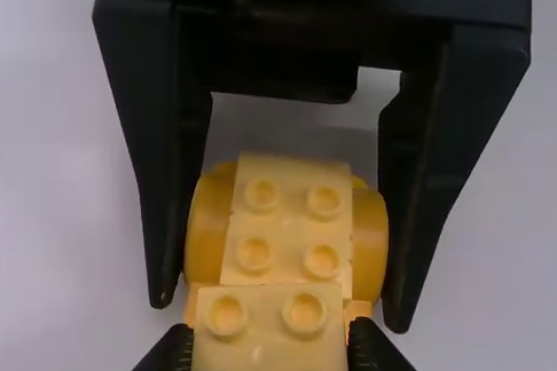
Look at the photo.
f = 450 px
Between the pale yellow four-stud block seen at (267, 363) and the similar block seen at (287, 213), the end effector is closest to the pale yellow four-stud block.
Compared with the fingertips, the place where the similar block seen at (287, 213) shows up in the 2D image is higher.
